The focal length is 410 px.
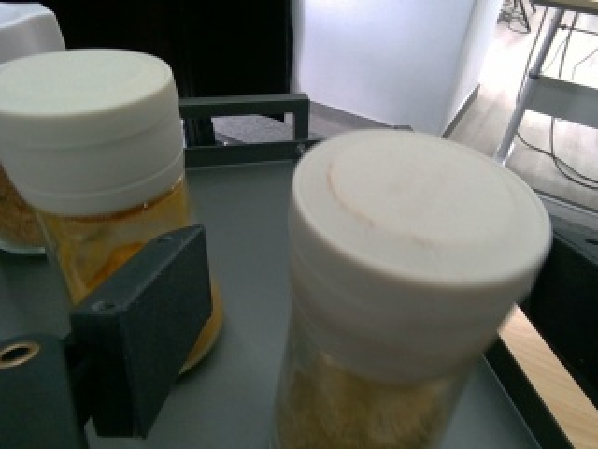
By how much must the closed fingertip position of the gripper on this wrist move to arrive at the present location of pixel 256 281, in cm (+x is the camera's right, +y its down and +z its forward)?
(-4.2, 2.6, 12.0)

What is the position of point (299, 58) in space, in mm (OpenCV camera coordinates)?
(9, -818, 2010)

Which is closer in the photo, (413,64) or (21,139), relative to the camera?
(21,139)

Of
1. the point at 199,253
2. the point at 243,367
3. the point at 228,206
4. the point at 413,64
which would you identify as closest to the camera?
the point at 199,253

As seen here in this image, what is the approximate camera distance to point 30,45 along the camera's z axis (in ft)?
0.60

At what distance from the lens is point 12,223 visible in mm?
220

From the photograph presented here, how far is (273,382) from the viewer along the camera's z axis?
0.19 m

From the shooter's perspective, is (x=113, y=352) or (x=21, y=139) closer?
(x=113, y=352)

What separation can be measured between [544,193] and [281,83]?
126.7 cm

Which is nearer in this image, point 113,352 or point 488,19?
point 113,352

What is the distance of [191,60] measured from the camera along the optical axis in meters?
1.40

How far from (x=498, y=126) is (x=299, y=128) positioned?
228.2 centimetres

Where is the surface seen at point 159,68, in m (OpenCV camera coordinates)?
(-0.044, -0.050, 0.134)

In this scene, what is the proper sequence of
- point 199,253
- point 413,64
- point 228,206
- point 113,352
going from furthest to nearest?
point 413,64, point 228,206, point 199,253, point 113,352

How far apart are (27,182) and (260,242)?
145 mm

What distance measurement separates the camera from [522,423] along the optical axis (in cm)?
16.9

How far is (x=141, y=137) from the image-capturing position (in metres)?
0.12

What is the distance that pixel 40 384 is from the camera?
5.7 centimetres

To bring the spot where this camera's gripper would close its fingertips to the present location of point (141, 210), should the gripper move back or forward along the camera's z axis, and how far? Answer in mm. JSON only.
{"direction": "forward", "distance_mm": 26}

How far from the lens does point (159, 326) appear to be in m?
0.08

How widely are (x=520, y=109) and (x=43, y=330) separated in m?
2.03

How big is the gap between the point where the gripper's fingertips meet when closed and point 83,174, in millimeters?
83

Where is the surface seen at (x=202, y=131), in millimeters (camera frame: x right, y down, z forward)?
(-368, -359, 1612)

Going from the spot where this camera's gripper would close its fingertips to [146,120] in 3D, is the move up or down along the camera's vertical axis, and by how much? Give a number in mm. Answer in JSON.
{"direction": "up", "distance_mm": 37}

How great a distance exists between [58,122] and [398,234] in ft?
0.31

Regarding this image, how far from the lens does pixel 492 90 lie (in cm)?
262.9

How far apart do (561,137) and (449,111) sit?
0.73 metres
